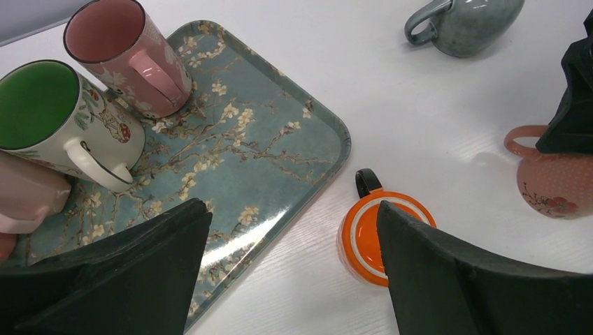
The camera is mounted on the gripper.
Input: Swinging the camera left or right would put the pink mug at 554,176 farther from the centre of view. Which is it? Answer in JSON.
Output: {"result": "left"}
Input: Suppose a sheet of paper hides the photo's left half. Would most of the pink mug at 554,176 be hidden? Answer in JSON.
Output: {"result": "no"}
